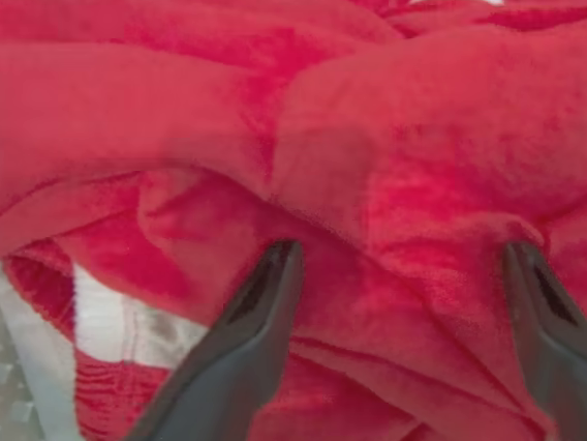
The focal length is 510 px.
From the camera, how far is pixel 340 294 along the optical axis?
10.6cm

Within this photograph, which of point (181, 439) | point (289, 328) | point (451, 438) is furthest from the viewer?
point (451, 438)

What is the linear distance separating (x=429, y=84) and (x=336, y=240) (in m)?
0.037

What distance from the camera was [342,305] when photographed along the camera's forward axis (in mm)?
105

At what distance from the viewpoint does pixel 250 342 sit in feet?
0.267

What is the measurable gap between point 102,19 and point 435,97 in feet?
0.243

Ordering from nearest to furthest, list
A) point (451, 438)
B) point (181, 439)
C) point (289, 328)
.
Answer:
point (181, 439) < point (289, 328) < point (451, 438)

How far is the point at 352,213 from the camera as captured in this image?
0.324ft

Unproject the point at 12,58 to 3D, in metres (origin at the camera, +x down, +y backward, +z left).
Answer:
(-0.033, -0.114, 0.056)

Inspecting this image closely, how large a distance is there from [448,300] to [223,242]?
0.048 meters

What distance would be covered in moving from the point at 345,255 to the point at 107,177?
0.168 feet

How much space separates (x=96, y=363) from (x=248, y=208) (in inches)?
1.98

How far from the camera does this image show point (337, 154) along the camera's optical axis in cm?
9.7

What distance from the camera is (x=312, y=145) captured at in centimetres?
9.7

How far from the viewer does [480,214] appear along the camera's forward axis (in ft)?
0.317

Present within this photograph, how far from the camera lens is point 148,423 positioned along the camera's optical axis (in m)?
0.070

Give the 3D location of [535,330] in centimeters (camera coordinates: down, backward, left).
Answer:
(1.8, -7.7, -3.9)

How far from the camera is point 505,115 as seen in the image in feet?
0.294

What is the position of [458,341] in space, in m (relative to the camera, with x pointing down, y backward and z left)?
(0.026, -0.103, -0.035)

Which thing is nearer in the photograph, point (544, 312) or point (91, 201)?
point (544, 312)

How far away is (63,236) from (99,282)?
1.3 centimetres

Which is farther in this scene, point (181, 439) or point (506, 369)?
point (506, 369)
